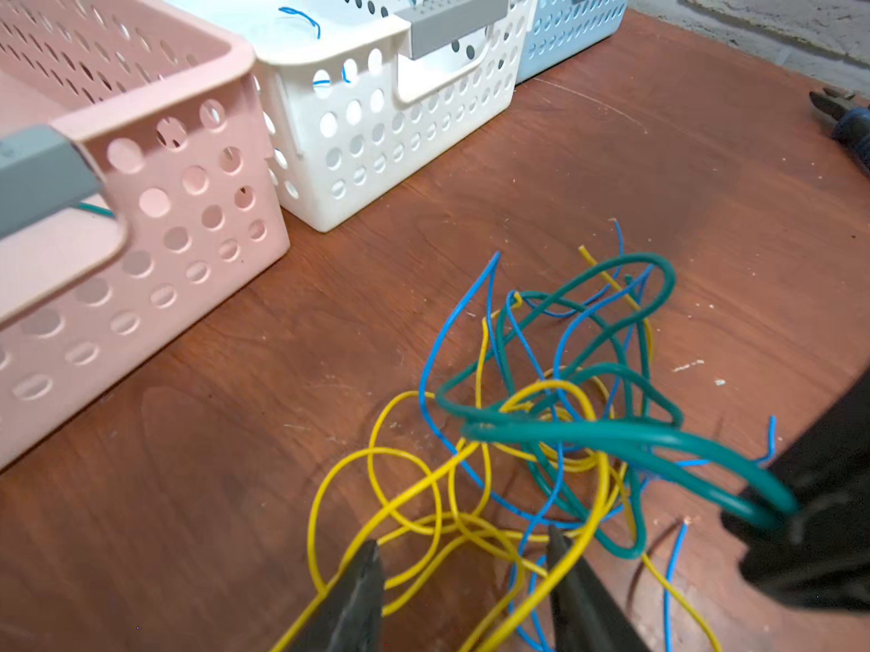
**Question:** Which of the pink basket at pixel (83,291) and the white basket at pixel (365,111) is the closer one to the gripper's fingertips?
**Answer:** The pink basket.

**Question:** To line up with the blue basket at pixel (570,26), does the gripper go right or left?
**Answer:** Right.

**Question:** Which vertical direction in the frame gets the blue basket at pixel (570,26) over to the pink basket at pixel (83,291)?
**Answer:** Down.

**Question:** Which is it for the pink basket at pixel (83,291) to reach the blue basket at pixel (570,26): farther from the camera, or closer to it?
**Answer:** Farther.

